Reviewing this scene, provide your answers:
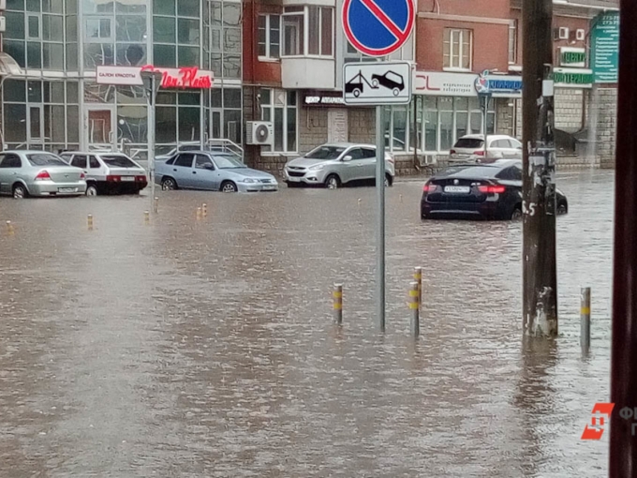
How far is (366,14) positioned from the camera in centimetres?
1019

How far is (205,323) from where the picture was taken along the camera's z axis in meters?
11.5

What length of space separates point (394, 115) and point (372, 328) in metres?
43.3

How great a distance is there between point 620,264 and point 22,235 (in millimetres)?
20859

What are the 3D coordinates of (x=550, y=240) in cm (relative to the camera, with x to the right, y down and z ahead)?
(199, 1, 990)

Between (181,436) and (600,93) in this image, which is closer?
(600,93)

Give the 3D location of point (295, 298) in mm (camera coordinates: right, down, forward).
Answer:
(-267, 692, 13469)

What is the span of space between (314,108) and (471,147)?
711 cm

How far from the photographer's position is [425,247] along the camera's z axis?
19999 millimetres

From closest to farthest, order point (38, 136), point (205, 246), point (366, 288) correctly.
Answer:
point (366, 288)
point (205, 246)
point (38, 136)

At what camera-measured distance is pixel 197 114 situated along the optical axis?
4629cm

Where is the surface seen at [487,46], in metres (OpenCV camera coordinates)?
(8.35, -9.51, 57.04)

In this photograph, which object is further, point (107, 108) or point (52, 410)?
point (107, 108)

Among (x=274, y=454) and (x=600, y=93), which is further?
(x=274, y=454)

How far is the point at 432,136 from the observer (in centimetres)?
5603

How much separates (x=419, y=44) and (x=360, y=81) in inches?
1776

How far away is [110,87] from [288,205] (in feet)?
48.9

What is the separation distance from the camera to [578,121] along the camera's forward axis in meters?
10.1

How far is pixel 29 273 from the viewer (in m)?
15.8

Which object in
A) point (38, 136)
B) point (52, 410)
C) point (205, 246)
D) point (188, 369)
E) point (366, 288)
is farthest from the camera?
point (38, 136)

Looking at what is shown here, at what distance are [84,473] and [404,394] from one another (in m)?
2.77

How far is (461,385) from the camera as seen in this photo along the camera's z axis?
8567mm

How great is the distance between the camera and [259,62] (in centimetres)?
4853
